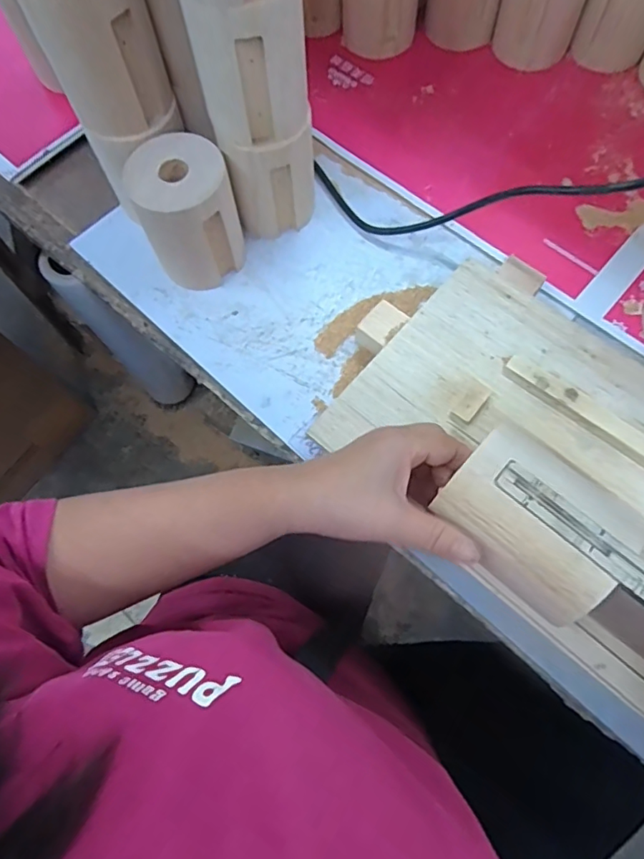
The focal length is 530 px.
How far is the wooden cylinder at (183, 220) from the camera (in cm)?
44.9
